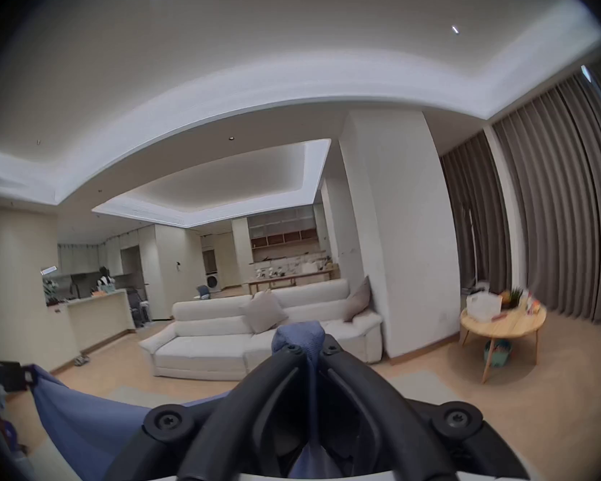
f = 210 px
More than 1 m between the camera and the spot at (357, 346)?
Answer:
Yep
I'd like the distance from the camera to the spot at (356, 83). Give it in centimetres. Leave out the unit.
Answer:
149.3
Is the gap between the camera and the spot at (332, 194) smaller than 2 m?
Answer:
Nope
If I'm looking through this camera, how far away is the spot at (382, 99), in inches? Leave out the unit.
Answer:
59.2
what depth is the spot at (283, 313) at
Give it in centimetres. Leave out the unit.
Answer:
221.9
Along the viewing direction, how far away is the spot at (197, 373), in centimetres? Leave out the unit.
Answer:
167.0
